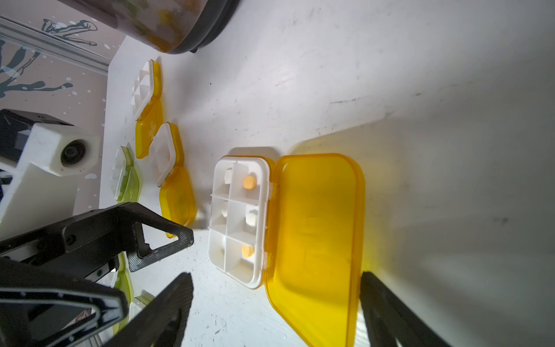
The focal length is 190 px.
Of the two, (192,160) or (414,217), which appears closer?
(414,217)

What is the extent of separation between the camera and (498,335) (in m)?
0.080

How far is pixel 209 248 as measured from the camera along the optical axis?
0.184m

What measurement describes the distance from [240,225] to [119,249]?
14.3 centimetres

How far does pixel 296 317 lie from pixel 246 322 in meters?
0.063

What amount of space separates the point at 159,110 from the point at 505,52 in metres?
0.372

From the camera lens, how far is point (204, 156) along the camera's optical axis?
0.741 ft

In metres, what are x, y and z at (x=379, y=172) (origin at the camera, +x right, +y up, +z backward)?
(0.059, 0.000, -0.110)

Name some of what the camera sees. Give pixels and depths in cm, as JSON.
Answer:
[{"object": "white six-compartment tray", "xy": [237, 216], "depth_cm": 16.3}, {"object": "orange lid", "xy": [315, 225], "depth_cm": 12.5}]

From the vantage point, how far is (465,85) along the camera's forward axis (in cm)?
8.9

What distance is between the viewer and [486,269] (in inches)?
3.27

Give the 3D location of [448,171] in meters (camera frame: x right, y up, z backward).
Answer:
(0.082, 0.000, -0.092)

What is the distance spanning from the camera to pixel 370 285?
0.280 ft

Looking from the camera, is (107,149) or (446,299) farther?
(107,149)

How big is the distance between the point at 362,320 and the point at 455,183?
0.085 metres

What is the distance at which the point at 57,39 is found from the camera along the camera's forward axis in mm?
551

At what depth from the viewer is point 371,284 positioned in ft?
0.279
